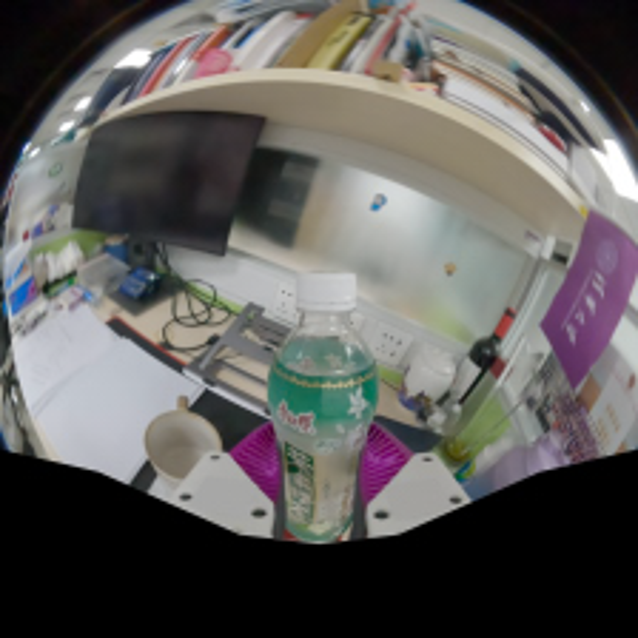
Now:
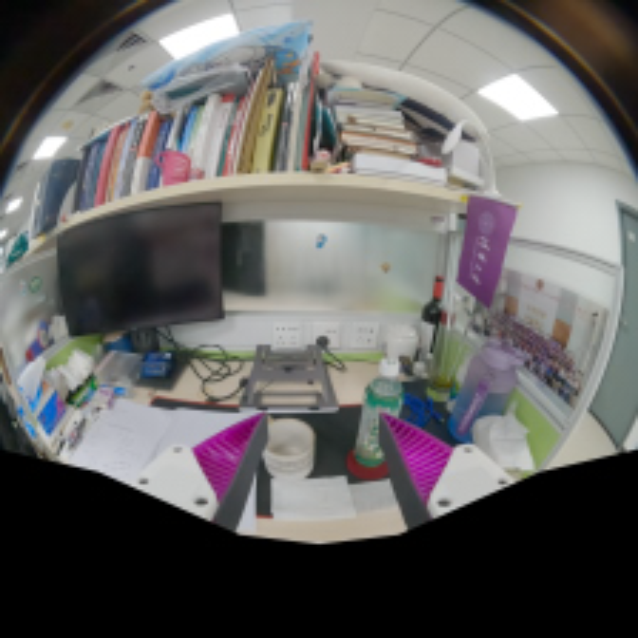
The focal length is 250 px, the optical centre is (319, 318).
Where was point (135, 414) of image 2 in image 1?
[86, 326]
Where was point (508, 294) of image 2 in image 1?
[593, 376]
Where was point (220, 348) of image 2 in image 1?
[213, 291]
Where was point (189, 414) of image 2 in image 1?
[132, 350]
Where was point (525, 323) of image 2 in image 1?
[594, 429]
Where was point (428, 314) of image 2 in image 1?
[479, 353]
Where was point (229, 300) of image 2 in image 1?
[243, 238]
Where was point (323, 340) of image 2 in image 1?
hidden
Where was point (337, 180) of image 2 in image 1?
[413, 98]
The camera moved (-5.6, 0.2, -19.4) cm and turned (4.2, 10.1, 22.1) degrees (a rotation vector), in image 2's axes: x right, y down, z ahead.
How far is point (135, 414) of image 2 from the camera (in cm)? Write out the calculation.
In image 1: (86, 326)
Lens distortion: too large to triangulate
Estimated depth ~ 44.0 cm
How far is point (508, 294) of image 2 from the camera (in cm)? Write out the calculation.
In image 1: (593, 376)
Lens distortion: too large to triangulate
Estimated depth ~ 39.9 cm
